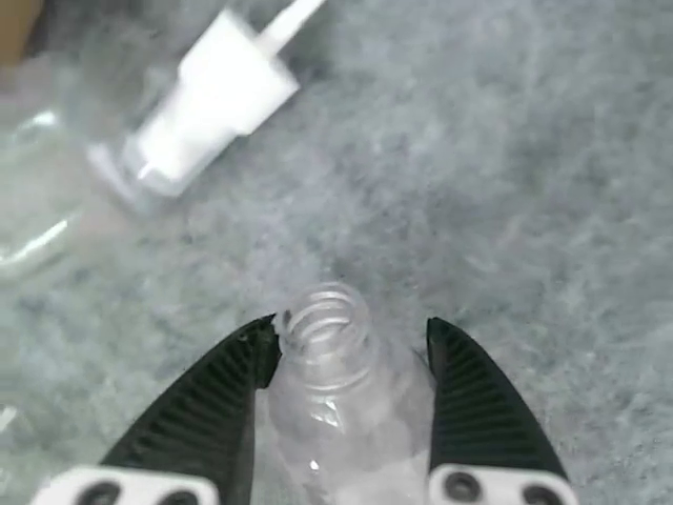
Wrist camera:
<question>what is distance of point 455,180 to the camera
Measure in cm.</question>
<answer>about 13.7 centimeters</answer>
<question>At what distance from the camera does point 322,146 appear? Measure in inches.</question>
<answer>about 5.2 inches</answer>
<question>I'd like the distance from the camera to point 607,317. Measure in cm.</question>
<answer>about 15.2 centimeters</answer>
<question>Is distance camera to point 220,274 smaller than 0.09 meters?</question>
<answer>no</answer>
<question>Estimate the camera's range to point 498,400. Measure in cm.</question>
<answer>about 9.8 centimeters</answer>
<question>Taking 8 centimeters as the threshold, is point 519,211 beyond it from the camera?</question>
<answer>yes</answer>
